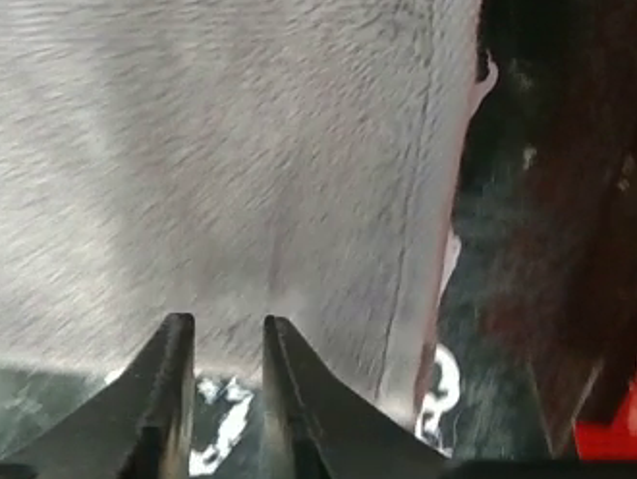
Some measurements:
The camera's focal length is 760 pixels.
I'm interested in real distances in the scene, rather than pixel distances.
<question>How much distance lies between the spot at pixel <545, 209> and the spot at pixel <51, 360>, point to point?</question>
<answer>11.7 cm.</answer>
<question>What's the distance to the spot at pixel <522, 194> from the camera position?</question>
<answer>15.4 cm.</answer>
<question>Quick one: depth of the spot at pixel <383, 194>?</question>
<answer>15.4 cm.</answer>
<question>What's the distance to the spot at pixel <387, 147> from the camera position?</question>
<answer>14.8 cm.</answer>
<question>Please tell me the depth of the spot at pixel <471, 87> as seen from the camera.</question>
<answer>13.9 cm.</answer>
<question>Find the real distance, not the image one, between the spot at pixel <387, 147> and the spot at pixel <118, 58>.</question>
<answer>5.4 cm.</answer>
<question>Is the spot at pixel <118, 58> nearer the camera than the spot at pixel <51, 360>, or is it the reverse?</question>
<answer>The spot at pixel <118, 58>.</answer>
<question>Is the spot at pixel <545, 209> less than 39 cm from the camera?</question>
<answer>Yep.</answer>
